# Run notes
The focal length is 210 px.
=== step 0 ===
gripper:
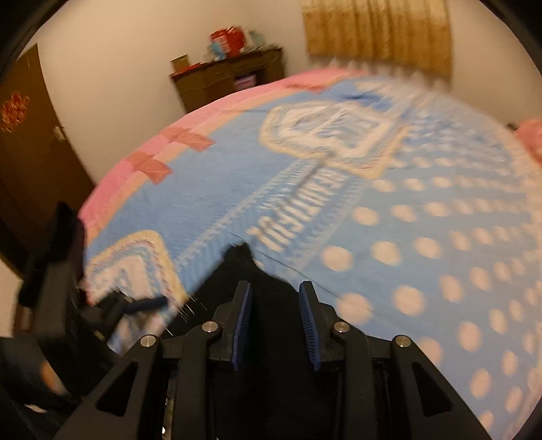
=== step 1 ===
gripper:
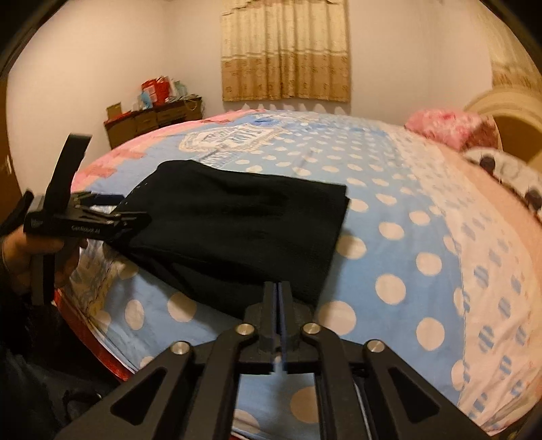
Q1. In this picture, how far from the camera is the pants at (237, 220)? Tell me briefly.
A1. Depth: 0.190 m.

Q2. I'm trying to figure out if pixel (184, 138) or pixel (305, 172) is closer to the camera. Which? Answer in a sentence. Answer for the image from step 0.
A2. Pretty sure it's pixel (305, 172).

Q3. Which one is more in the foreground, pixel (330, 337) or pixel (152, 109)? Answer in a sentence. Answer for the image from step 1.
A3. I'd say pixel (330, 337).

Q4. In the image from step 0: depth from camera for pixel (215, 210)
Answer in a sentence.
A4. I'd estimate 0.283 m.

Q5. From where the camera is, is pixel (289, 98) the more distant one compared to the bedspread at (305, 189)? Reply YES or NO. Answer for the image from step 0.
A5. YES

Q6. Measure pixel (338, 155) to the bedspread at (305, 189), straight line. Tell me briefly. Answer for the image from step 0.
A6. 0.109 m or so.

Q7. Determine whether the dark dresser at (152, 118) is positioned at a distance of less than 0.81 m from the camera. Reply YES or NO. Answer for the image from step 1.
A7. NO

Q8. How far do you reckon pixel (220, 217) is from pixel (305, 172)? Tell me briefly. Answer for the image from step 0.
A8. About 0.144 m.

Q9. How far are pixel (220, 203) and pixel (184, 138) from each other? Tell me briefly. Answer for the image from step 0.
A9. Roughly 0.288 m in a straight line.

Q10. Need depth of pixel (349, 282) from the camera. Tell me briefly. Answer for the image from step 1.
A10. Roughly 0.169 m.

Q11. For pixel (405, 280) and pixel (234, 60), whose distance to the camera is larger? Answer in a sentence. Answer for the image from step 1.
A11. That would be pixel (234, 60).

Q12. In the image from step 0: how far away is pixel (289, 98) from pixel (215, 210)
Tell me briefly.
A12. Somewhere around 0.473 m.

